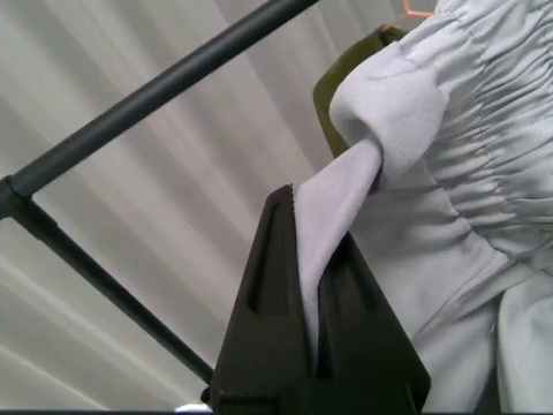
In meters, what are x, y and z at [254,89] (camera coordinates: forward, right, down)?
(0.950, -0.056, -0.302)

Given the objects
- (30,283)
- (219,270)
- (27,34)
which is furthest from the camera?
(219,270)

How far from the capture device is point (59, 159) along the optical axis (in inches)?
13.23

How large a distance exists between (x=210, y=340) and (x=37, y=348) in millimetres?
531

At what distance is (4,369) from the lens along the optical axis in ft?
3.459

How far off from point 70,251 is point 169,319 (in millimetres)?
887

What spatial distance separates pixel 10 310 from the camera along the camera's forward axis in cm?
97.5

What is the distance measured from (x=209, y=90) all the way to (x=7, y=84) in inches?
16.68

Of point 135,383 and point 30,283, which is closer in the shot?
point 30,283

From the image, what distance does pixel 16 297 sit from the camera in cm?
96.1

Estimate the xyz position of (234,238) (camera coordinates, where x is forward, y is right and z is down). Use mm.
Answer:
(1149, -128, 96)

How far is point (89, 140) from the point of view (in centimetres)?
33.7

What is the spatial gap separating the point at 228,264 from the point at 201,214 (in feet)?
0.689

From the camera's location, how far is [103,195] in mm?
934

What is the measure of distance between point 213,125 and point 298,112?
0.238 m

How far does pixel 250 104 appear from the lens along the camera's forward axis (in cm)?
96.6

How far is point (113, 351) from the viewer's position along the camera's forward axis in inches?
46.74

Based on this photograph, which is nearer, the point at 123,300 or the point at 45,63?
the point at 123,300

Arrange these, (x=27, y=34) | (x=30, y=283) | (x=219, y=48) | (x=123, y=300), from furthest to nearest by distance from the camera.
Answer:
(x=30, y=283), (x=27, y=34), (x=123, y=300), (x=219, y=48)

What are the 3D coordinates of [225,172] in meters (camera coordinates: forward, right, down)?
(1.032, -0.141, -0.097)

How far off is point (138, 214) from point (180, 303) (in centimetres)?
35.9

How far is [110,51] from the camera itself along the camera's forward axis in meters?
0.768

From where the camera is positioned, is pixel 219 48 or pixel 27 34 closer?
pixel 219 48
